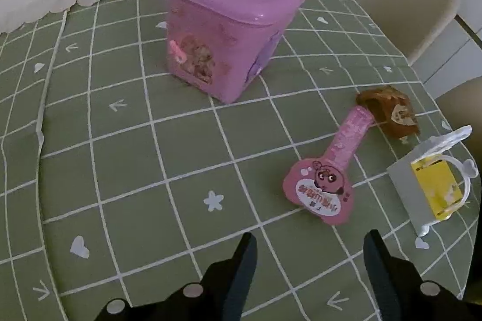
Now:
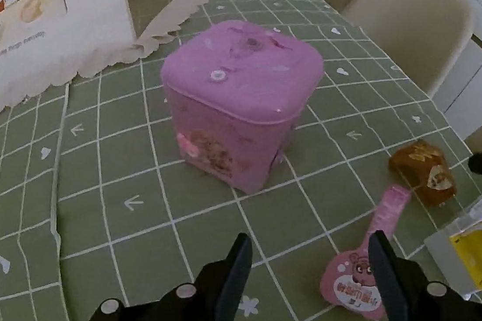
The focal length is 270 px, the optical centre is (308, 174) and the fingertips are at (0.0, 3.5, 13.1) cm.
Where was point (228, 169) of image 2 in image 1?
[210, 75]
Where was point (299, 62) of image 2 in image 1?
out of view
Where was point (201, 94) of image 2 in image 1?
out of view
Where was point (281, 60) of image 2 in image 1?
out of view
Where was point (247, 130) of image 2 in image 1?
[234, 29]
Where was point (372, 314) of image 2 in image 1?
[331, 219]
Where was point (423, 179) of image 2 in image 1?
[388, 111]
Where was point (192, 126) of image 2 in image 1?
[184, 31]
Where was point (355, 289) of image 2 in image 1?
[316, 193]
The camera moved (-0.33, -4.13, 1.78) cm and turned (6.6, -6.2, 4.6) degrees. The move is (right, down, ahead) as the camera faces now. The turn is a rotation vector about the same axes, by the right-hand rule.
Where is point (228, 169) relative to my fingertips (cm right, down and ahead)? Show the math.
Same point in image 1: (210, 75)
Lens distortion: too large to triangulate
Depth by eye ≈ 16.7 cm
Right of the camera ≈ -5.1 cm
Down from the camera ≈ -0.3 cm
Offset = (right, down, depth) - fingertips = (-5.1, -0.3, 16.7) - (0.0, 3.5, 13.1) = (-5.1, -3.8, 3.6) cm
Between the fingers? no
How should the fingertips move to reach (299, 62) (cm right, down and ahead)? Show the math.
Same point in image 1: out of view, so can't triangulate
Depth by eye ≈ 14.0 cm
Right of the camera ≈ -0.5 cm
Down from the camera ≈ -6.2 cm
Offset = (right, down, depth) - fingertips = (-0.5, -6.2, 14.0) - (0.0, 3.5, 13.1) = (-0.5, -9.7, 0.9) cm
Between the fingers? no
